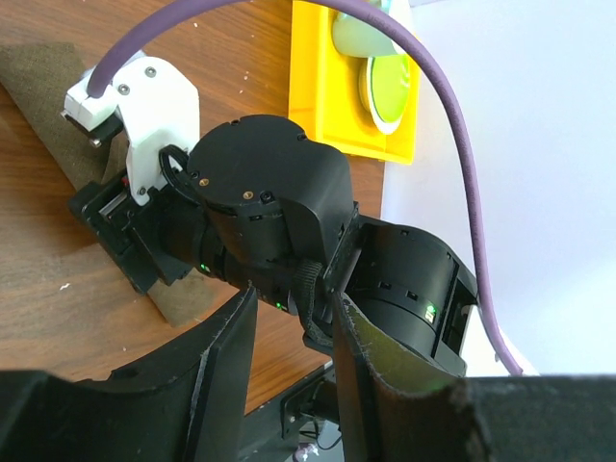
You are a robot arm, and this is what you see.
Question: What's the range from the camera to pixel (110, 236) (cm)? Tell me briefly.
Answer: It's about 23.6cm away.

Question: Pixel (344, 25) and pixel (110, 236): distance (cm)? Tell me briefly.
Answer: About 49.1cm apart.

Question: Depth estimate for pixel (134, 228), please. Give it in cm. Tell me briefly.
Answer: I'd estimate 23.1cm.

